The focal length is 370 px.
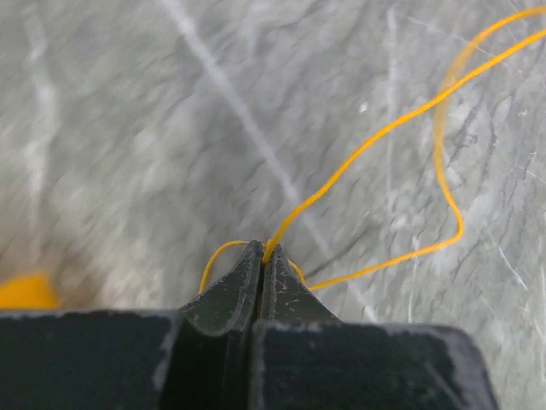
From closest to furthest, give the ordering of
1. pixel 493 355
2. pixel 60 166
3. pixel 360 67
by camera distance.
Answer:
pixel 60 166 → pixel 360 67 → pixel 493 355

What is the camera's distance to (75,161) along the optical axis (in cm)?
14.4

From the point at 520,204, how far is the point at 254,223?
140 mm

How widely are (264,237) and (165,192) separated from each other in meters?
0.045

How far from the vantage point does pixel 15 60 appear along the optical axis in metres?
0.137

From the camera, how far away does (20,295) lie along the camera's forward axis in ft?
0.372

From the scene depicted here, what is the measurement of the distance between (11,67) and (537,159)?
9.50 inches

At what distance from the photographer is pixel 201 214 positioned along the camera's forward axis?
15.5cm

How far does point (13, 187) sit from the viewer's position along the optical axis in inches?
5.52

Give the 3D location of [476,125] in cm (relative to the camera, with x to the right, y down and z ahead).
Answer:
(10.1, -3.9, 17.8)

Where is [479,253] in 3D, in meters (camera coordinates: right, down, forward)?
(0.106, 0.025, 0.184)

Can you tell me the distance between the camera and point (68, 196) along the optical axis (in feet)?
0.473

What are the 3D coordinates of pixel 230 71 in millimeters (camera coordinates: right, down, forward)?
(-17, -55, 153)

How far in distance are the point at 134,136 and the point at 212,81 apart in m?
0.038

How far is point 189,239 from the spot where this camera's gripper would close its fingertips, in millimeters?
33

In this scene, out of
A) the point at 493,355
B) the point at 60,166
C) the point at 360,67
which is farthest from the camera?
the point at 493,355

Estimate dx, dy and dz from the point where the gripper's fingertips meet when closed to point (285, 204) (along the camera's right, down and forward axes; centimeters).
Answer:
(0.7, -1.9, 1.3)

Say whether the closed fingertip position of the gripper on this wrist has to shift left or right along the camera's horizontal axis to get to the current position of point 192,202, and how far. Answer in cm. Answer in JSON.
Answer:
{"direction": "left", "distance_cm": 3.1}

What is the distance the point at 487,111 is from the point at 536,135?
0.033 meters

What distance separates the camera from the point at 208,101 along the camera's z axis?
0.499 feet

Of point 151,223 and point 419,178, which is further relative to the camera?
point 419,178

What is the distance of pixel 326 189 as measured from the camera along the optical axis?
16.5 cm

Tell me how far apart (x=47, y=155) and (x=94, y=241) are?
0.037m

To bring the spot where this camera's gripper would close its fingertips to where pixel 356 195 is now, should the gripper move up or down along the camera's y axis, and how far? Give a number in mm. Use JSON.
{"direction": "up", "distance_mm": 23}

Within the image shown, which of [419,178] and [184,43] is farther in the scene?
[419,178]

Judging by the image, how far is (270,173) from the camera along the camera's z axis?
0.523ft
